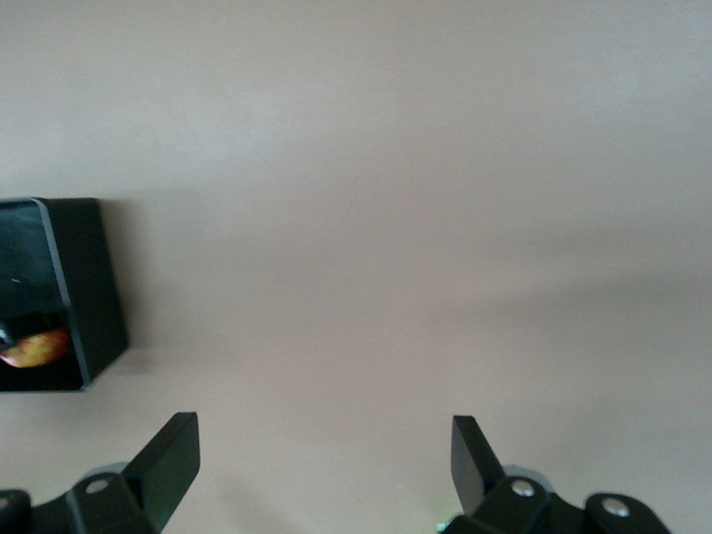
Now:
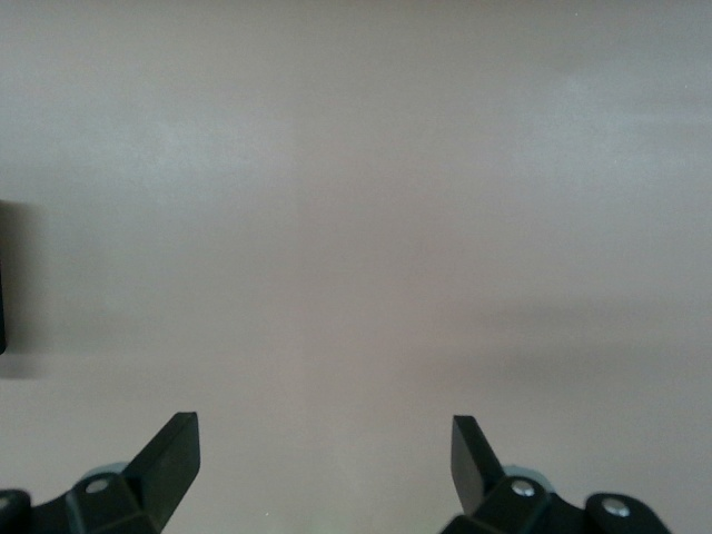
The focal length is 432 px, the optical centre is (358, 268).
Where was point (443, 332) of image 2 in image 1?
[578, 287]
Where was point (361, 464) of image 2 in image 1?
[493, 432]
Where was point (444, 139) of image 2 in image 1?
[571, 66]
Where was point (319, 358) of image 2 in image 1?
[442, 327]
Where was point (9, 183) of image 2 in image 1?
[107, 179]
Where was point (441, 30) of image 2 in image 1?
out of view
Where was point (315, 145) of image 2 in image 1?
[420, 94]
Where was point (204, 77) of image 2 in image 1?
[290, 34]
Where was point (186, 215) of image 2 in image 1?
[287, 190]
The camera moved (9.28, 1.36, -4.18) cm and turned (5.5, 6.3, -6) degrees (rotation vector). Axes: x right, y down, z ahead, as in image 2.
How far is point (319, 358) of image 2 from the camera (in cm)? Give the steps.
In image 1: (442, 327)
Lens distortion: small
Corrected for the turn = (442, 327) rotated by (-5.5, -6.3, 6) degrees = (386, 375)
Parallax in x = 386 - 319 = 67 px
Pixels from centre = 386 - 358 = 28 px
Depth = (focal length · move right - pixels from centre · move ahead) / parallax = (432 · 9.28 - 28 · (-4.18)) / 67 = (4008.96 - (-117.04)) / 67 = 4126 / 67 = 61.6 cm
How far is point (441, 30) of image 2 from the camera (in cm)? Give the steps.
In image 1: out of view, so can't triangulate
Depth ≈ 54.9 cm
